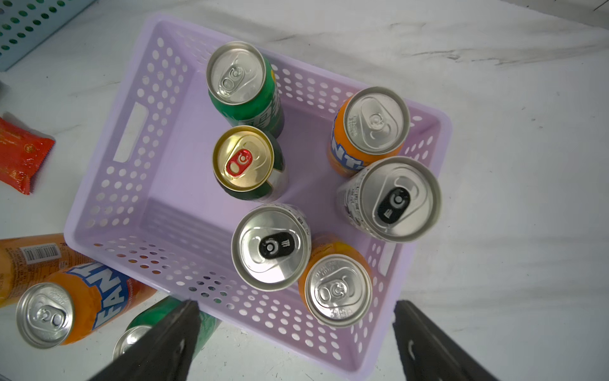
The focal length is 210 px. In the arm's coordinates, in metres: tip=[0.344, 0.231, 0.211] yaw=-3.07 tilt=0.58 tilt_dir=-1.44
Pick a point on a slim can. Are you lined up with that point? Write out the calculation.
Slim can: at (242, 82)
Where the gripper would land: (301, 278)
Error right in the image ~ -0.054 m
Error up in the image ~ 0.151 m
Image right, in the arm's axes = (cos(yaw), sin(yaw)) = (cos(-3.07), sin(-3.07)) = (-0.997, -0.072)
Image up, in the arm's axes = (-sin(yaw), cos(yaw)) = (0.072, -0.997)
Move = error right * image right + error up * image up = -0.054 * (-0.997, -0.072) + 0.151 * (0.072, -0.997) = (0.065, -0.147) m
Goal = tip + move = (0.344, 0.231) + (0.065, -0.147) = (0.409, 0.084) m
Distance to move = sqrt(0.065**2 + (-0.147)**2) = 0.161 m
Lined up (within 0.02 m)? 0.161 >= 0.02, so no
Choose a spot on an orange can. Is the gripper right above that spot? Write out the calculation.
Orange can: at (64, 307)
Where the gripper would land: (301, 278)
Error right in the image ~ -0.212 m
Error up in the image ~ -0.036 m
Image right, in the arm's axes = (cos(yaw), sin(yaw)) = (cos(-3.07), sin(-3.07)) = (-0.997, -0.072)
Image up, in the arm's axes = (-sin(yaw), cos(yaw)) = (0.072, -0.997)
Move = error right * image right + error up * image up = -0.212 * (-0.997, -0.072) + (-0.036) * (0.072, -0.997) = (0.209, 0.051) m
Goal = tip + move = (0.344, 0.231) + (0.209, 0.051) = (0.553, 0.282) m
Distance to move = sqrt(0.209**2 + 0.051**2) = 0.215 m
Lined up (within 0.02 m)? 0.215 >= 0.02, so no
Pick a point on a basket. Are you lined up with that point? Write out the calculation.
Basket: at (153, 220)
Where the gripper would land: (301, 278)
Error right in the image ~ -0.214 m
Error up in the image ~ 0.035 m
Image right, in the arm's axes = (cos(yaw), sin(yaw)) = (cos(-3.07), sin(-3.07)) = (-0.997, -0.072)
Image up, in the arm's axes = (-sin(yaw), cos(yaw)) = (0.072, -0.997)
Move = error right * image right + error up * image up = -0.214 * (-0.997, -0.072) + 0.035 * (0.072, -0.997) = (0.216, -0.019) m
Goal = tip + move = (0.344, 0.231) + (0.216, -0.019) = (0.560, 0.212) m
Distance to move = sqrt(0.216**2 + (-0.019)**2) = 0.217 m
Lined up (within 0.02 m)? 0.217 >= 0.02, so no
